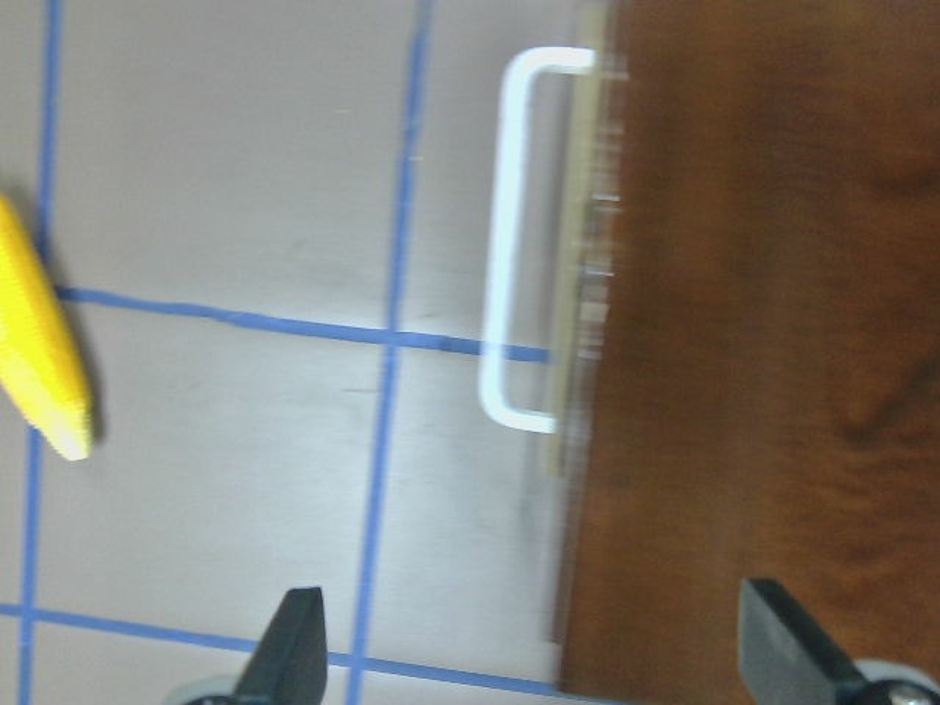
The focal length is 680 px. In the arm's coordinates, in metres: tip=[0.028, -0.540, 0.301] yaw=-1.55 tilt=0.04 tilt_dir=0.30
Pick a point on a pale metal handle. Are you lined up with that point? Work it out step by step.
Pale metal handle: at (544, 59)
Where the gripper would land: (501, 405)
Error right in the picture: about 0.033 m
Error up in the picture: about 0.226 m
Picture right, in the arm's axes = (cos(yaw), sin(yaw)) = (cos(-1.55), sin(-1.55)) = (0.021, -1.000)
Picture up, in the arm's axes = (-sin(yaw), cos(yaw)) = (1.000, 0.021)
Move = error right * picture right + error up * picture up = 0.033 * (0.021, -1.000) + 0.226 * (1.000, 0.021) = (0.227, -0.028) m
New position = tip + move = (0.028, -0.540) + (0.227, -0.028) = (0.255, -0.568) m
Length of the move = sqrt(0.227^2 + (-0.028)^2) = 0.229 m
Lined up (within 0.02 m)? 0.229 >= 0.02, so no
